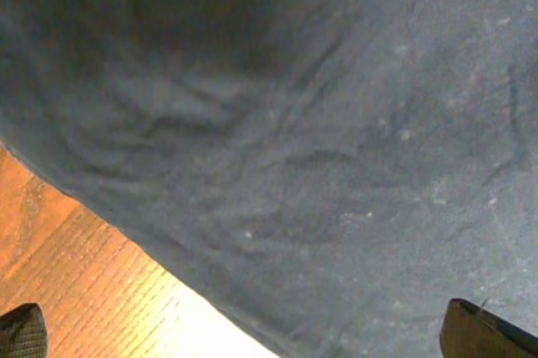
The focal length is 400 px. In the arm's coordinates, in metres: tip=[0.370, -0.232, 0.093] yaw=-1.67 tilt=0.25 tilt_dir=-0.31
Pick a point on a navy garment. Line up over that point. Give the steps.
Navy garment: pixel (347, 131)
Where the gripper would land: (229, 224)
Error right in the picture ≈ 0.053 m
Error up in the picture ≈ 0.043 m
Picture right, in the arm's axes = (cos(yaw), sin(yaw)) = (cos(-1.67), sin(-1.67)) = (-0.099, -0.995)
Picture up, in the arm's axes = (-sin(yaw), cos(yaw)) = (0.995, -0.099)
Move = error right × picture right + error up × picture up = 0.053 × (-0.099, -0.995) + 0.043 × (0.995, -0.099) = (0.038, -0.057) m
Target = tip + move = (0.370, -0.232) + (0.038, -0.057) = (0.408, -0.289) m
Distance to move = √(0.038² + (-0.057)²) = 0.069 m
Lined up already (within 0.02 m)? 0.069 ≥ 0.02, so no
